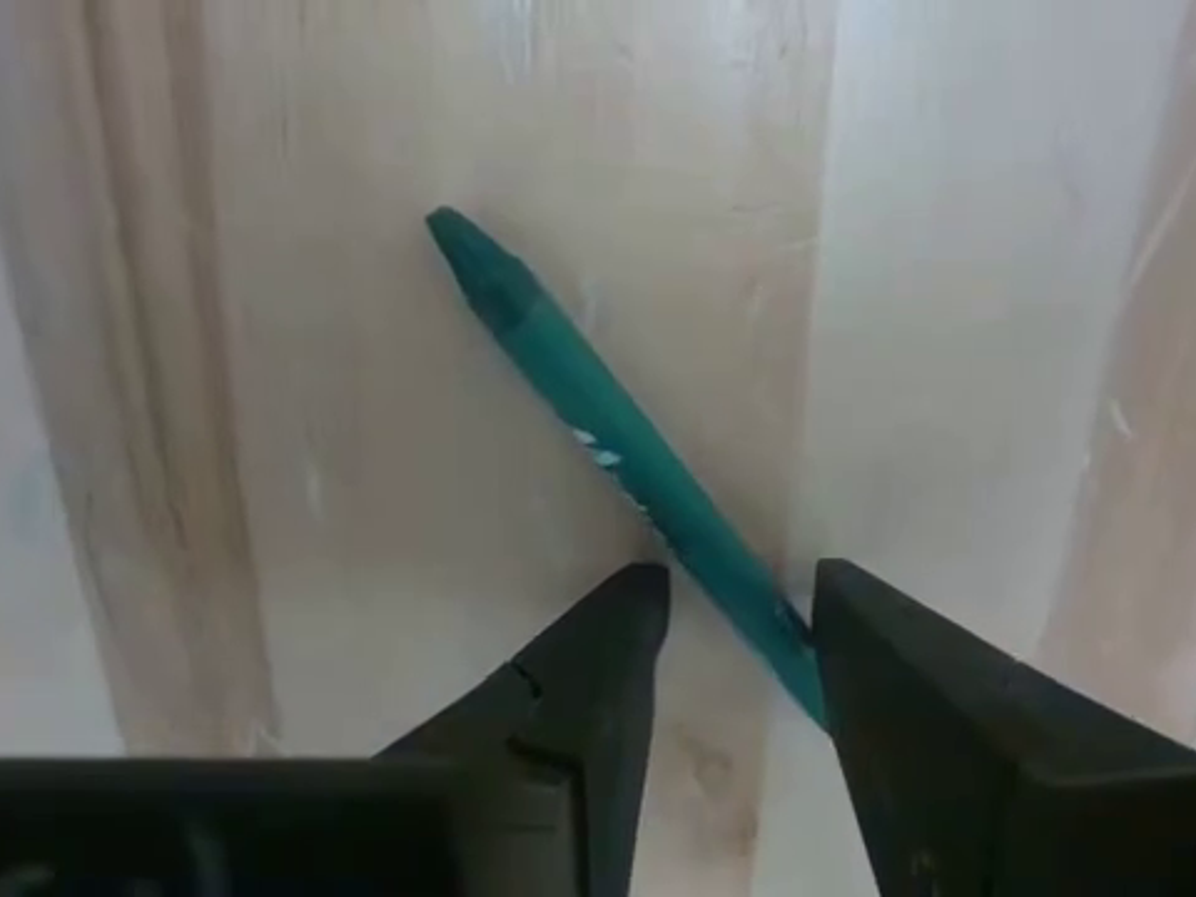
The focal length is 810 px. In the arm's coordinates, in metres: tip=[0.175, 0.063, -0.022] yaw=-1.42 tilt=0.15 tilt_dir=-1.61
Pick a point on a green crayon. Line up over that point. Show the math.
Green crayon: pixel (616, 462)
Where the gripper would land: (733, 593)
Offset right in the picture ≈ -0.016 m
Offset up in the picture ≈ 0.023 m
Picture right, in the arm's axes = (cos(yaw), sin(yaw)) = (cos(-1.42), sin(-1.42)) = (0.150, -0.989)
Picture up, in the arm's axes = (-sin(yaw), cos(yaw)) = (0.989, 0.150)
Move = offset right * picture right + offset up * picture up = -0.016 * (0.150, -0.989) + 0.023 * (0.989, 0.150) = (0.020, 0.019) m
Goal = tip + move = (0.175, 0.063) + (0.020, 0.019) = (0.195, 0.082) m
Length of the move = sqrt(0.020^2 + 0.019^2) = 0.028 m
Lined up before the move (within 0.02 m)? 0.028 >= 0.02, so no
